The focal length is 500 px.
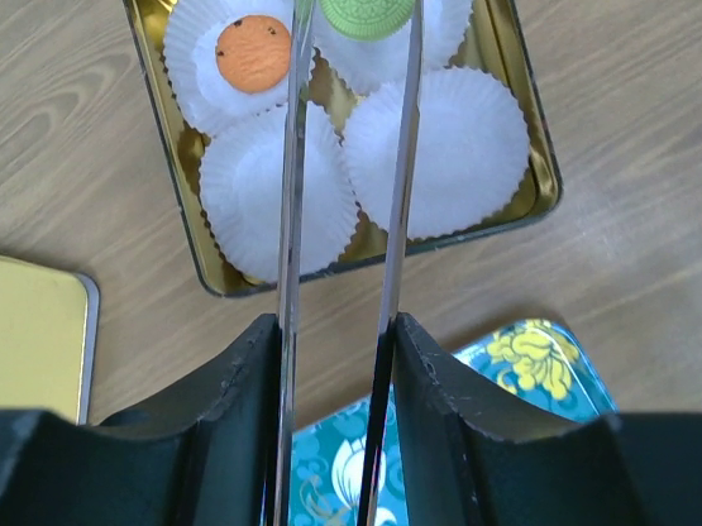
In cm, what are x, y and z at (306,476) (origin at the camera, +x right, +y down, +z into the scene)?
(-2.6, 12.5, 28.8)

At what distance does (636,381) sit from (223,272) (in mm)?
225

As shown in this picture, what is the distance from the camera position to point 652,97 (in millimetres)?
248

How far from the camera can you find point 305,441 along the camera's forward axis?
28.7 cm

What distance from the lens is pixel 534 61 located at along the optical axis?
0.838 ft

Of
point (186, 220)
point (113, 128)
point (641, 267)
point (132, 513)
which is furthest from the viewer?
point (113, 128)

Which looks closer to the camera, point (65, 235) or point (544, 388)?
point (544, 388)

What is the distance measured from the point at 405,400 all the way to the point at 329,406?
0.179m

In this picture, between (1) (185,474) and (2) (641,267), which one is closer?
(1) (185,474)

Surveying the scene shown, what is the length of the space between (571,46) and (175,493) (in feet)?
0.895

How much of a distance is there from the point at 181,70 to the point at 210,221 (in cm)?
8.5

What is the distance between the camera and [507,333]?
0.264m

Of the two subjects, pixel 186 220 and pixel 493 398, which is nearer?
pixel 493 398

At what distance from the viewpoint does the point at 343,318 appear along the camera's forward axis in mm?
282

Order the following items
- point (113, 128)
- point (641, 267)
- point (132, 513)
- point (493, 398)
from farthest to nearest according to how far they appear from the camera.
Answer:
1. point (113, 128)
2. point (641, 267)
3. point (493, 398)
4. point (132, 513)

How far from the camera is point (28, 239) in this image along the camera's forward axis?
309mm

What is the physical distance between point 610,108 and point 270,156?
0.582ft

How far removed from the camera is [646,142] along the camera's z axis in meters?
0.250

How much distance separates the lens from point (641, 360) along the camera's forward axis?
25.9 cm

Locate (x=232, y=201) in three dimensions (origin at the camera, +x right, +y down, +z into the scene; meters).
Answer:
(-0.065, -0.034, 0.271)

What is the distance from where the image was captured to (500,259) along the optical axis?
0.872ft

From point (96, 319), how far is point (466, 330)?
22.4 cm

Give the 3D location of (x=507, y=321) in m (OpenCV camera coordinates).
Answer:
(0.085, 0.032, 0.268)
